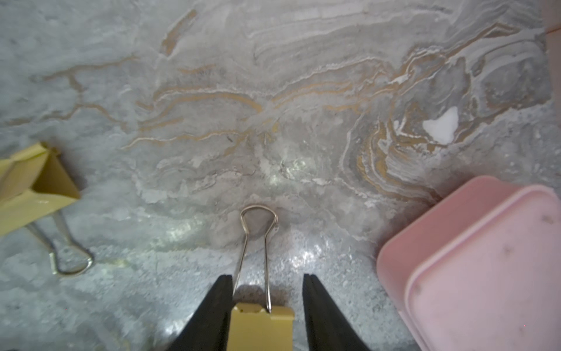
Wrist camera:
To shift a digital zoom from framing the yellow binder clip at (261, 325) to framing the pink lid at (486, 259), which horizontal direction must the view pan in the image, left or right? right
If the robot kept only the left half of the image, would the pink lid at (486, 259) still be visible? no
